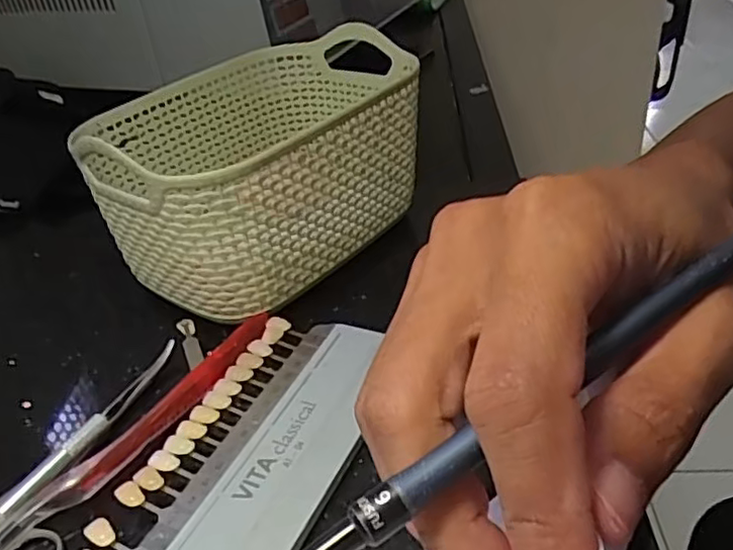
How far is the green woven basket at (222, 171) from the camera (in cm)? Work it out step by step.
Edges: (92, 198), (418, 64)
Actual span ≈ 18.5 cm
Apparent span = √((418 − 92)² + (198 − 64)²) = 352 px
Focal length ≈ 640 px
Depth = focal length × actual span / apparent span = 640 × 18.5 / 352 = 33.6 cm
